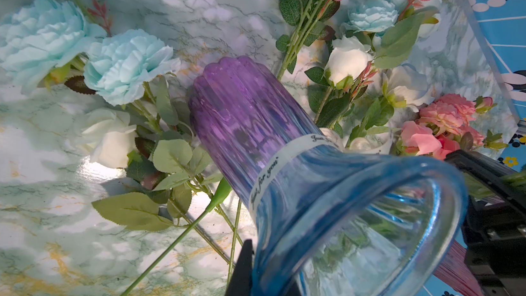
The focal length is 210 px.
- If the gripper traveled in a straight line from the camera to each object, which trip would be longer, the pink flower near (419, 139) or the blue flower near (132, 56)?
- The pink flower
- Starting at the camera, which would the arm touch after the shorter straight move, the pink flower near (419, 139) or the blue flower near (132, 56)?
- The blue flower
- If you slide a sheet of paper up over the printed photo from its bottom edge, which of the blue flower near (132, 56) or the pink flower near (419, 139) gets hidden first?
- The pink flower
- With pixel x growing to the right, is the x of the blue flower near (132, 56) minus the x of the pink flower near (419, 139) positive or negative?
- Negative
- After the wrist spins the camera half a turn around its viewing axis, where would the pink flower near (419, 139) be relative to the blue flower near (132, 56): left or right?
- Left
